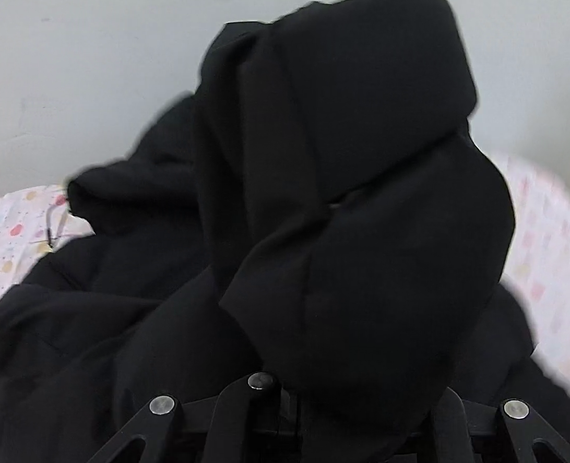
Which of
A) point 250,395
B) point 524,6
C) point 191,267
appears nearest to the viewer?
point 250,395

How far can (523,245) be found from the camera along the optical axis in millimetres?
447

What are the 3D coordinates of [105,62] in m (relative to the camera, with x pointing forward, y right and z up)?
(0.404, -0.300, 0.265)

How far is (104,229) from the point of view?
0.313m

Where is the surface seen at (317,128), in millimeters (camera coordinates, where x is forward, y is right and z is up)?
(60, 6, 20)

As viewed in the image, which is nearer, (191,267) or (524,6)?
(191,267)

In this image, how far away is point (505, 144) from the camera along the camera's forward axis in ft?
2.086

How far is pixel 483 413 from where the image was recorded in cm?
6.0

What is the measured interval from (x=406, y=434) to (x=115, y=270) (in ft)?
1.005

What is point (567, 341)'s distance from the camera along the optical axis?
1.103 ft

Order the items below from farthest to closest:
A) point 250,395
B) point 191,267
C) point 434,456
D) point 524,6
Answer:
point 524,6 > point 191,267 > point 250,395 > point 434,456

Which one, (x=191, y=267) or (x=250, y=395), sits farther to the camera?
(x=191, y=267)

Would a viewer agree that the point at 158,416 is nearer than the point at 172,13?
Yes

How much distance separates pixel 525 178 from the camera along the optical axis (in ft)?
1.901

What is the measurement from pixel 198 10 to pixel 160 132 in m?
0.229

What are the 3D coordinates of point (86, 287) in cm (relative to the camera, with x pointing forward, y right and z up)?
(28.3, -20.9, -5.5)

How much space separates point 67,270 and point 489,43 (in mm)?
789

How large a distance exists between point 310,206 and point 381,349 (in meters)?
0.031

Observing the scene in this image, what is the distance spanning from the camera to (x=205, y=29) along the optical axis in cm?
41.3

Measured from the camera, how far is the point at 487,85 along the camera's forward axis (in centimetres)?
52.8

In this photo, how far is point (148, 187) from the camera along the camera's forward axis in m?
0.297

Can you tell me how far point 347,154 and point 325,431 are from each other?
62 millimetres

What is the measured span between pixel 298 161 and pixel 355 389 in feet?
0.158
